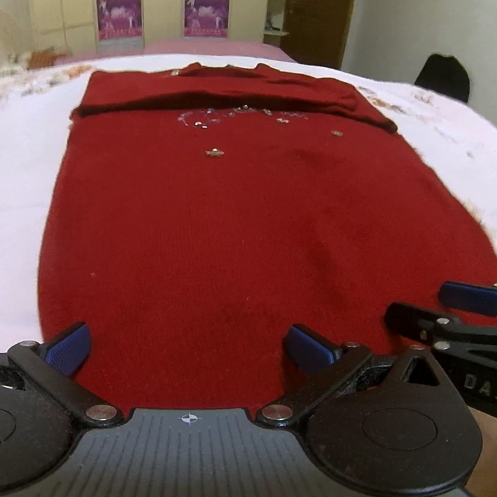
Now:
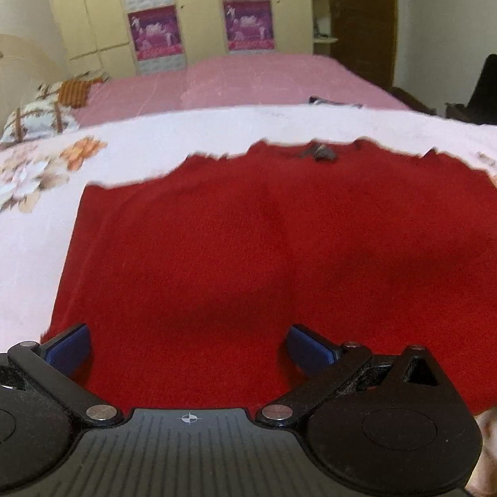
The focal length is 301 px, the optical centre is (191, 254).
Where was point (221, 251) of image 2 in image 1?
[165, 84]
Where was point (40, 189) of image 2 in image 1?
[48, 85]
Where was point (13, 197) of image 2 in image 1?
[27, 89]
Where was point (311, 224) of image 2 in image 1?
[211, 81]
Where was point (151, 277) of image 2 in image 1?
[129, 91]
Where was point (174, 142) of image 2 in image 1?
[138, 65]
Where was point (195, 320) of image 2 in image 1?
[151, 98]
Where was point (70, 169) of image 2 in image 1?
[69, 76]
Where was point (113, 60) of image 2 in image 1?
[77, 37]
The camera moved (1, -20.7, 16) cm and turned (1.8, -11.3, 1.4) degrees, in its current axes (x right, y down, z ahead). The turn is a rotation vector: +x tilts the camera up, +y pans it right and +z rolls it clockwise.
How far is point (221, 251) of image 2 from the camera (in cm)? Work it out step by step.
Same point in image 1: (165, 84)
Lens distortion: too large to triangulate
Depth ≈ 19.0 cm
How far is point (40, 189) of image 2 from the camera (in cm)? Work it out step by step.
Same point in image 1: (48, 85)
Lens distortion: too large to triangulate
Depth ≈ 32.7 cm
